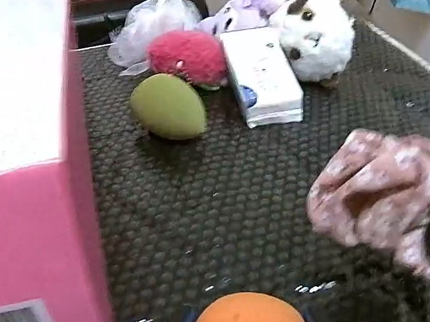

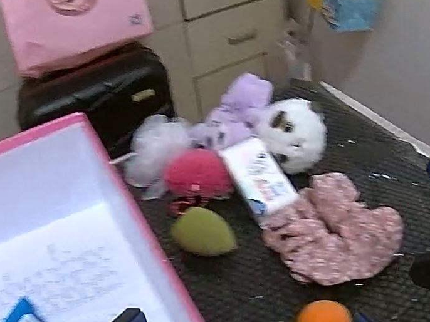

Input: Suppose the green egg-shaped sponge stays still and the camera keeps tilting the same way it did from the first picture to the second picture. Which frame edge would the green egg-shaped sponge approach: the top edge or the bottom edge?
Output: the bottom edge
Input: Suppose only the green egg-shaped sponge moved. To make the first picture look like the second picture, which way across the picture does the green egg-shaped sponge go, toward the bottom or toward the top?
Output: toward the bottom
